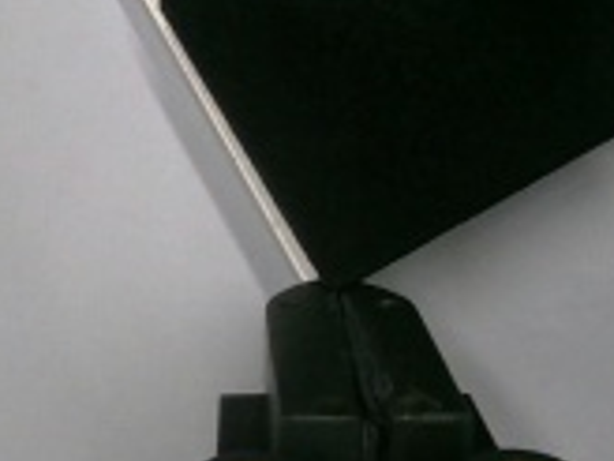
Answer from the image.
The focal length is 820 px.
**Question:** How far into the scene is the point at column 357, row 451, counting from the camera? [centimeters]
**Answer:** 7.6 centimeters

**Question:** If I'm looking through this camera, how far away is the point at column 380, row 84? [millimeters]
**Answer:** 120 millimeters

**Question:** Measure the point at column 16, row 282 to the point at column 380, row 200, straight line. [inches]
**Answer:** 2.2 inches

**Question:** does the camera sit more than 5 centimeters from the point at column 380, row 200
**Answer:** yes

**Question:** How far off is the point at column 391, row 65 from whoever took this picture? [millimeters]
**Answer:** 120 millimeters

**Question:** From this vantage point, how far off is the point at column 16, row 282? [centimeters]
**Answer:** 11.9 centimeters

